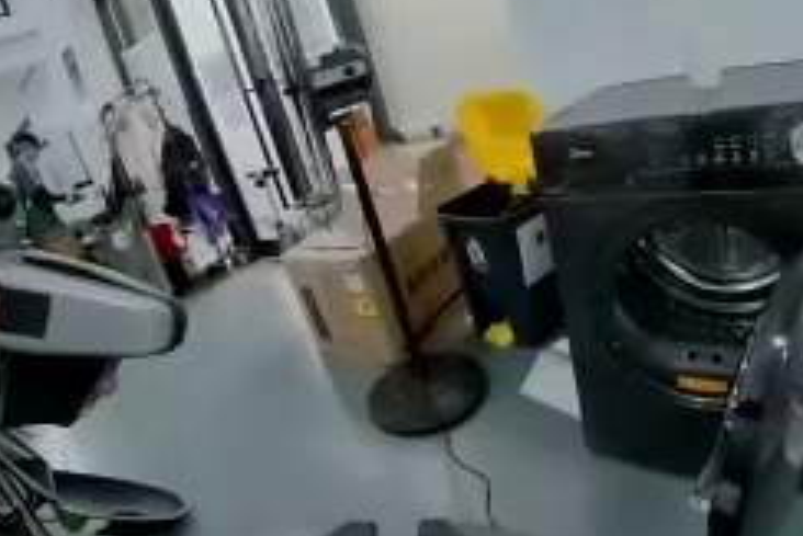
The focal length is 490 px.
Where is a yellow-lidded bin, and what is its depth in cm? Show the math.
Position in the image: (498, 123)
Opposite edges: (490, 178), (502, 93)
Size in pixels = √((502 - 490)² + (178 - 93)²) = 86 px
Physical size ≈ 32.0 cm
Distance from the camera = focal length × physical size / size in pixels = 490 × 32.0 / 86 = 182.3 cm
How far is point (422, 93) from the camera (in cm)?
224.3
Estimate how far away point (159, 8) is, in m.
3.07
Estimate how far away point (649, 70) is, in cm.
132.3
